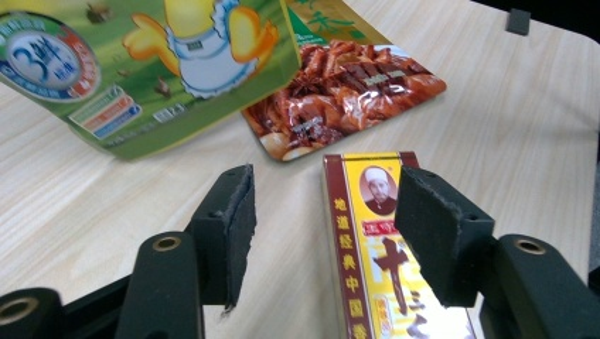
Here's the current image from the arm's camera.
[request] The point at 379,165 vs the yellow-and-red seasoning box at 375,260: how much deeper into the scene is the first (centimetres)? A rough figure will do. Leave out the unit.
[reply] 3
[request] How far into the scene is the point at 338,319, counting from the camera (centimetres)? A rough figure will do. Leave out the unit.
[reply] 16
[request] Does the photo show a red snack packet? Write 1 for yes and 0 for no.
[reply] 1
